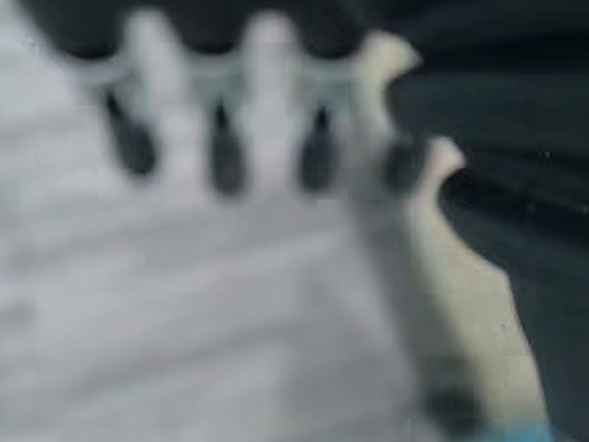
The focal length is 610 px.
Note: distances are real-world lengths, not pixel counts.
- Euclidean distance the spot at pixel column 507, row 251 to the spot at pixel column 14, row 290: 25 in
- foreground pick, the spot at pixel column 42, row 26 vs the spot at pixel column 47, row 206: The spot at pixel column 42, row 26
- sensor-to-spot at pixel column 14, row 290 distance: 25 in
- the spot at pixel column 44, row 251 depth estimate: 26 in
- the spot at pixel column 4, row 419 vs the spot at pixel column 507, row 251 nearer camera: The spot at pixel column 507, row 251
